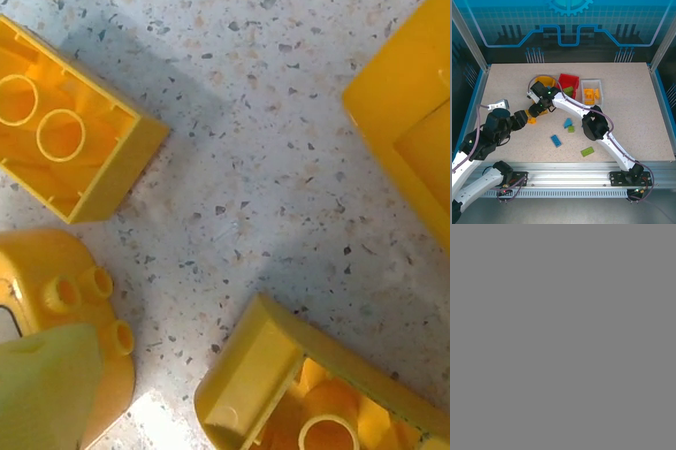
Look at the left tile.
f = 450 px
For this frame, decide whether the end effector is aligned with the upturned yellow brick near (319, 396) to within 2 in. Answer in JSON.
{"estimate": true}

